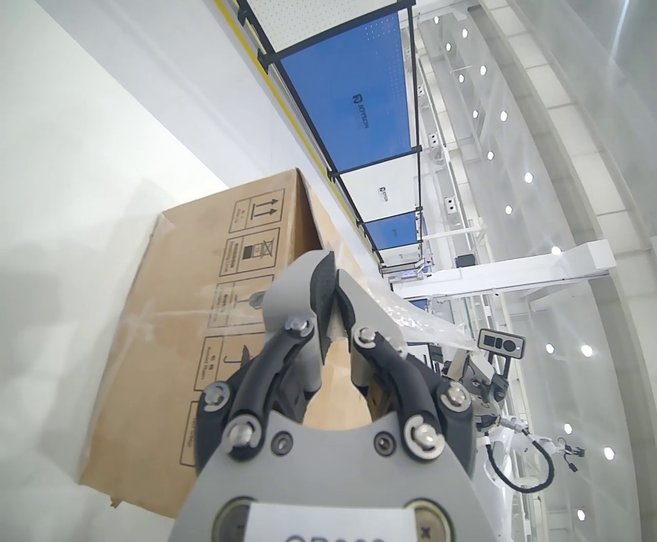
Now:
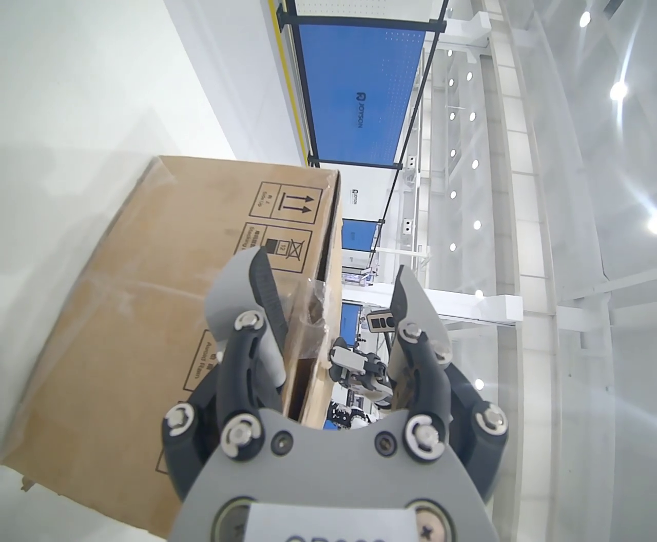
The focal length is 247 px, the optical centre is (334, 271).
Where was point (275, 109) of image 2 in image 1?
[284, 142]
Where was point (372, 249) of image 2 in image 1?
[419, 240]
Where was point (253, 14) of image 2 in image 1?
[238, 69]
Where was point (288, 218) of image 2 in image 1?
[259, 224]
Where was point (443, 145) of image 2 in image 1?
[462, 110]
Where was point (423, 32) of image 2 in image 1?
[396, 13]
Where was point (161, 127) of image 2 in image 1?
[158, 189]
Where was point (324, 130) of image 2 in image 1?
[334, 143]
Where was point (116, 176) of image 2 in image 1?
[130, 237]
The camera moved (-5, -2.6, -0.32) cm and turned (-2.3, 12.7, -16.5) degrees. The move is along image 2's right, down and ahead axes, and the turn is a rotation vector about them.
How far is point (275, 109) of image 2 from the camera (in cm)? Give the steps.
In image 1: (284, 142)
Lens distortion: small
Without the rotation = (284, 142) rotated by (2.3, -12.7, 16.5) degrees = (267, 104)
Disparity in x = 267 - 275 = -8 px, too small to triangulate
Depth ≈ 183.8 cm
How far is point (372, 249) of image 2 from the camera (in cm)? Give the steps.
In image 1: (419, 240)
Lens distortion: small
Without the rotation = (419, 240) rotated by (2.3, -12.7, 16.5) degrees = (368, 249)
Disparity in x = 368 - 372 = -4 px, too small to triangulate
Depth ≈ 550.8 cm
